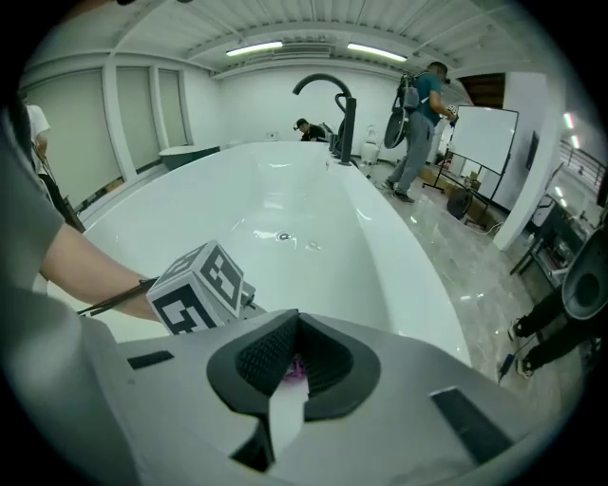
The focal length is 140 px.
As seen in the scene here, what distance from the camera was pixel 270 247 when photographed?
2.601 ft

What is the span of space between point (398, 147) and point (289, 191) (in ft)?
14.12

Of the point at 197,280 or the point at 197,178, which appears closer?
the point at 197,280

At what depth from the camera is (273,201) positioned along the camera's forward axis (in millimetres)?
1149

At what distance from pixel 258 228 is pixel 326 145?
0.84m

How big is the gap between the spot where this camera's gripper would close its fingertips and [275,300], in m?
0.51

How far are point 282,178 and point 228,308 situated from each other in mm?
1191

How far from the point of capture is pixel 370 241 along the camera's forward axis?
138mm

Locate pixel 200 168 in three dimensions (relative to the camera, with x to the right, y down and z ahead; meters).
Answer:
(-0.502, -0.372, 0.602)

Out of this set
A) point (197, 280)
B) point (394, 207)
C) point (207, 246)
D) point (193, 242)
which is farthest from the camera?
point (394, 207)

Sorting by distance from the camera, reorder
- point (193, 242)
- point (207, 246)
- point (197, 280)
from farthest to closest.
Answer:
point (193, 242) → point (207, 246) → point (197, 280)

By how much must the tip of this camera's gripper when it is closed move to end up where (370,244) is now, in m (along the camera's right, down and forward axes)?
(0.077, -0.050, 0.028)

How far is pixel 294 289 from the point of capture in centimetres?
59.9

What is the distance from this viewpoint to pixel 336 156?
485 mm

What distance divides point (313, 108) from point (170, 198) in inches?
164.52

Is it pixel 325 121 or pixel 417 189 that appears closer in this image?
pixel 417 189

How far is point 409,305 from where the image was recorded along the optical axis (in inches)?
3.35

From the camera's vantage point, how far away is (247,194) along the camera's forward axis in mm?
1045

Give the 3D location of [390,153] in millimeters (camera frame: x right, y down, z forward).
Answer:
(2682, -2590, 3410)

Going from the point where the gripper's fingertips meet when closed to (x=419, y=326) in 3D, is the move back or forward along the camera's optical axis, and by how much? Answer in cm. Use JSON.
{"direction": "back", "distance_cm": 3.4}

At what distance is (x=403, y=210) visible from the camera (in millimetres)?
1404

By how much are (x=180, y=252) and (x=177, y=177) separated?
13.20 inches

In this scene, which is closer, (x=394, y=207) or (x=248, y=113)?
(x=394, y=207)

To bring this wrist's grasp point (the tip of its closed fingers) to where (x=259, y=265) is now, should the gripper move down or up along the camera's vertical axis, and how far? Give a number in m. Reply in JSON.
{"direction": "down", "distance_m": 0.067}

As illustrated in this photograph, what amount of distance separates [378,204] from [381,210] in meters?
0.02

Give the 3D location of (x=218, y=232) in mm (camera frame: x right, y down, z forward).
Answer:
(-473, -54, 768)

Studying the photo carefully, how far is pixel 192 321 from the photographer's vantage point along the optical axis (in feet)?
0.30
